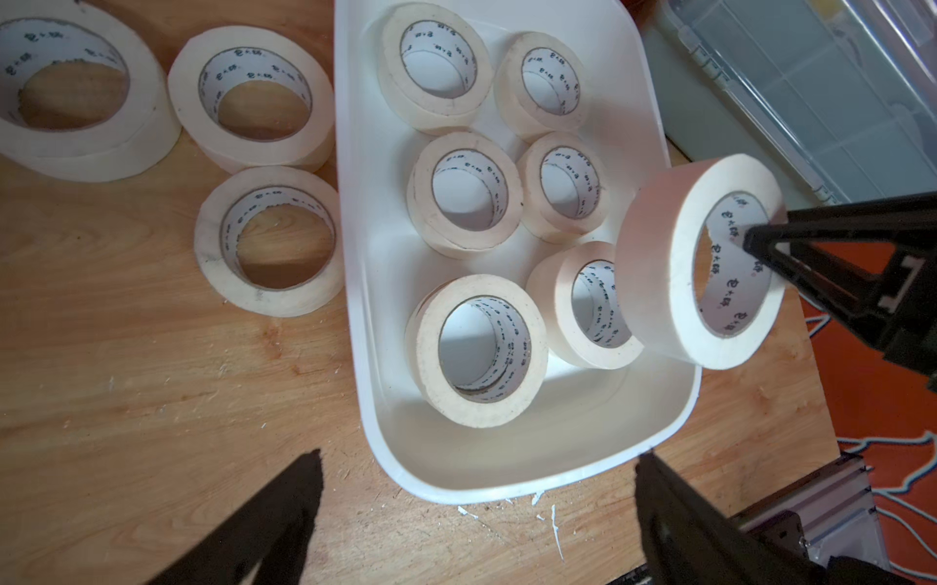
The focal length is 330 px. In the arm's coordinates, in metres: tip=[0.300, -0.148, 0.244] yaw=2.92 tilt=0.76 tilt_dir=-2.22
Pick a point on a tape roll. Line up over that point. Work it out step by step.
Tape roll: at (261, 187)
Spot straight below the gripper: (384, 396)
Error right in the image ≈ -0.106 m
Error up in the image ≈ 0.156 m
Image right, in the arm's axes = (cos(yaw), sin(yaw)) = (cos(2.92), sin(2.92)) = (-0.976, 0.220)
Image up, in the arm's axes = (-sin(yaw), cos(yaw)) = (-0.220, -0.976)
Move = error right × image right + error up × image up = -0.106 × (-0.976, 0.220) + 0.156 × (-0.220, -0.976) = (0.069, -0.176) m
Goal = tip + move = (0.300, -0.148) + (0.069, -0.176) = (0.369, -0.324) m
Length of the move = √(0.069² + (-0.176)²) = 0.189 m
Lined up to begin with (within 0.02 m)? 0.189 ≥ 0.02, so no
